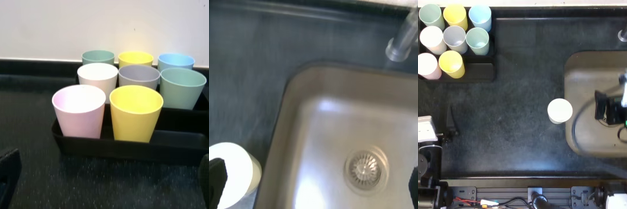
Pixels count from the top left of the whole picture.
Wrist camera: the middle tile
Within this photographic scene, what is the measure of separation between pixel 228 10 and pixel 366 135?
17.32 inches

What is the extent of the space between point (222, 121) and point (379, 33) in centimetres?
39.2

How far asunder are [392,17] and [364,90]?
22.8 cm

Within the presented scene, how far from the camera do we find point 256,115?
1.168ft

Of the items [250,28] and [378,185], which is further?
[250,28]

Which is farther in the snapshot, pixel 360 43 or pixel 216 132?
pixel 360 43

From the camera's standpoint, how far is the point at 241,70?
0.394 meters

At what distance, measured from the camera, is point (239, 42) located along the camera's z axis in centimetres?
42.6

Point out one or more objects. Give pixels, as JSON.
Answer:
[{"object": "white cup", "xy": [230, 169]}]

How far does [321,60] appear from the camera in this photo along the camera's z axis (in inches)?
15.96

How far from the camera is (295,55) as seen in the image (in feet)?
1.346

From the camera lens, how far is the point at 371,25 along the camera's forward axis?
0.457 meters

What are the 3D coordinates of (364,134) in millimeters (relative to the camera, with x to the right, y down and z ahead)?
(104, 61, 383)

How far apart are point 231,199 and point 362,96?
292 millimetres

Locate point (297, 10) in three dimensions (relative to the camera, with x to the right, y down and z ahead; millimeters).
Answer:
(-41, -237, 478)

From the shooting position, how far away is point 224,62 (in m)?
0.403

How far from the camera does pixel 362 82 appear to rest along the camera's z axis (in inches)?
15.34
